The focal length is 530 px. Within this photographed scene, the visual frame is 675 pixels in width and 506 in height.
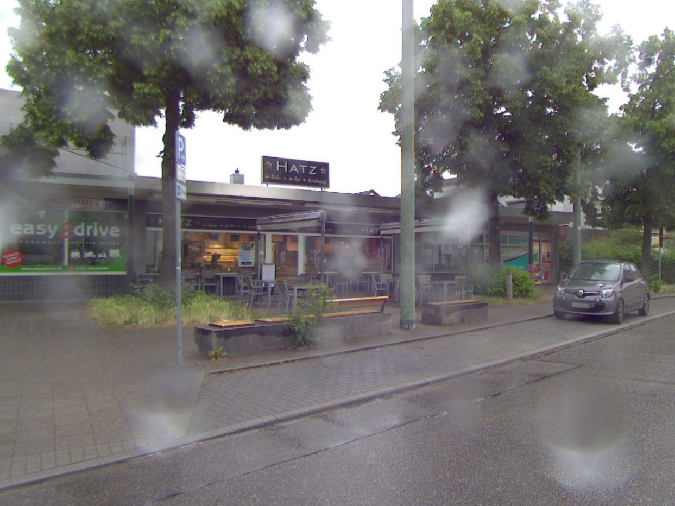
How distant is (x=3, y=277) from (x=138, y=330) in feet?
30.4

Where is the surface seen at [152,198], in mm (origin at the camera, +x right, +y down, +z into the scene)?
(-6494, -1846, 19413)

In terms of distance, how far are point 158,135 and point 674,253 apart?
32.7 m

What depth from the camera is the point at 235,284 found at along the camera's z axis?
2076cm

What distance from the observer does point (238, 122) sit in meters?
16.6

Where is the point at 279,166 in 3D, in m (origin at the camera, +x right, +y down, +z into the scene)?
(-2.17, -3.19, 20.61)

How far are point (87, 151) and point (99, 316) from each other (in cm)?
480

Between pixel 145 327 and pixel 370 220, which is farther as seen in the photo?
pixel 370 220

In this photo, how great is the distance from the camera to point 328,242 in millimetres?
29380

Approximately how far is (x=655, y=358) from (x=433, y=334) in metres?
3.90

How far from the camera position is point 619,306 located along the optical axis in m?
13.2

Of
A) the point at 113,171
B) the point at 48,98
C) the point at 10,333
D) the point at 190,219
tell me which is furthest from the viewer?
the point at 190,219

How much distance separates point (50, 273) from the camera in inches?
706

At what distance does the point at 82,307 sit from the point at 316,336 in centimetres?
852

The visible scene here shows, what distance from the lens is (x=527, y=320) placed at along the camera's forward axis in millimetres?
12614

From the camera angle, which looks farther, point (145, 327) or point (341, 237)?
point (341, 237)

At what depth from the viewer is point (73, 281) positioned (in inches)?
718

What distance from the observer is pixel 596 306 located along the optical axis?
42.7 ft

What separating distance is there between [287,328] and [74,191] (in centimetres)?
1242

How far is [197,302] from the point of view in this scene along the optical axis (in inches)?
507

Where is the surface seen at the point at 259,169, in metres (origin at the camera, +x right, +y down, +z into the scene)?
(-2.87, -2.97, 20.09)

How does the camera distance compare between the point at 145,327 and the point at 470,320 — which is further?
the point at 470,320

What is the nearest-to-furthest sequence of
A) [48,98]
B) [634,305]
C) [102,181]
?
[48,98]
[634,305]
[102,181]
